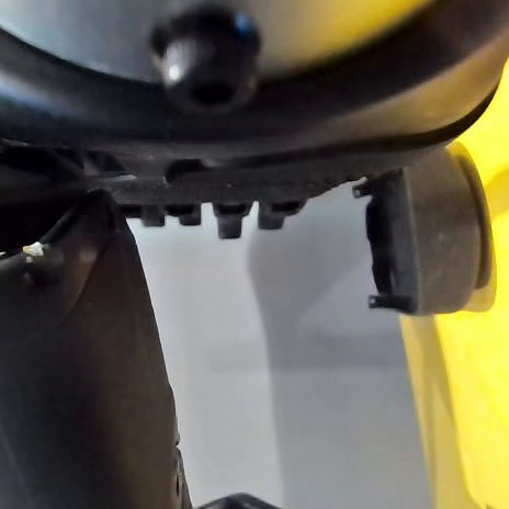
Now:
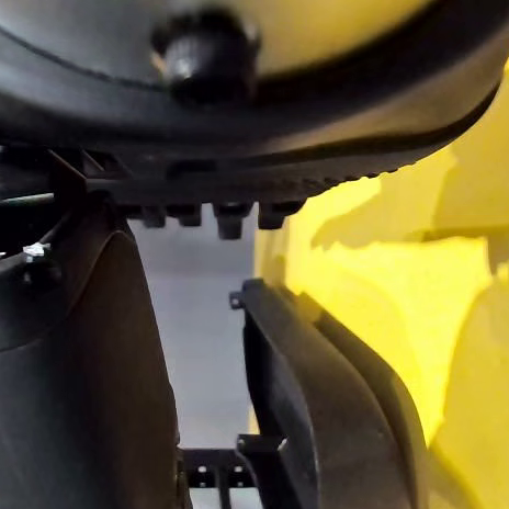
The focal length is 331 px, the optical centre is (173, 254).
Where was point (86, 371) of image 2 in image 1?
on the gripper
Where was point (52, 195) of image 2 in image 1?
on the gripper
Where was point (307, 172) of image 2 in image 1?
on the gripper
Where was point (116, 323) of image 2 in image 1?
on the gripper
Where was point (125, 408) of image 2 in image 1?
on the gripper
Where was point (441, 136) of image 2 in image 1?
on the gripper
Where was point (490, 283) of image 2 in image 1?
out of view
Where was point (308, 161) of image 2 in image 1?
on the gripper
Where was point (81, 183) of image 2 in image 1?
on the gripper
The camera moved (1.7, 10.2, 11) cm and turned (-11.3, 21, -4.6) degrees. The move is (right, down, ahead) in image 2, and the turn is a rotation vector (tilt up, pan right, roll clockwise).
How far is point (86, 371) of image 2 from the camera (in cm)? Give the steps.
Match in image 1: it moves with the camera, so can't triangulate
Depth ≈ 6.1 cm
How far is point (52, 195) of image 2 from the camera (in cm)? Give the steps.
Match in image 1: it moves with the camera, so can't triangulate
Depth ≈ 6.0 cm
